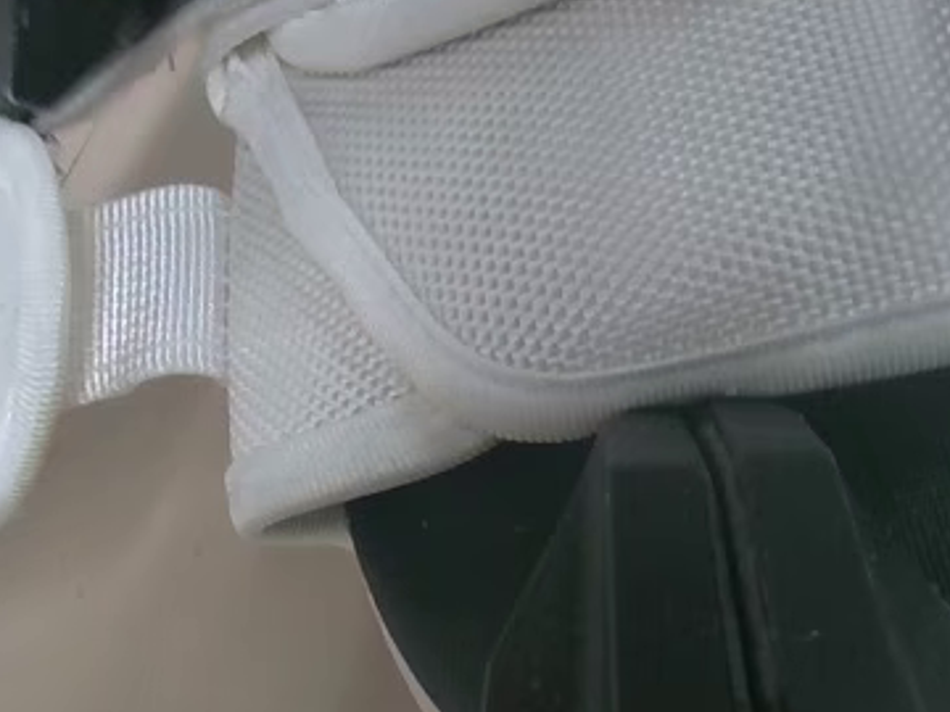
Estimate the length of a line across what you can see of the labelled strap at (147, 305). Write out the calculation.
Actual size ≈ 2.6 cm
Edge pixels: (146, 382), (149, 192)
Apparent size = √((149 − 146)² + (382 − 192)²) = 190 px
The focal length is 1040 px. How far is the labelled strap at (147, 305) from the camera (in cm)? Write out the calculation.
Distance from the camera = focal length × actual size ÷ apparent size = 1040 × 2.6 ÷ 190 = 14.2 cm
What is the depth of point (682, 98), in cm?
9.9
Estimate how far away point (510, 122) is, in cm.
10.8
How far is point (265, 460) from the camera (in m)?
0.117
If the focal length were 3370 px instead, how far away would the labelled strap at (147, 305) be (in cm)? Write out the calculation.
Distance from the camera = focal length × actual size ÷ apparent size = 3370 × 2.6 ÷ 190 = 46.1 cm
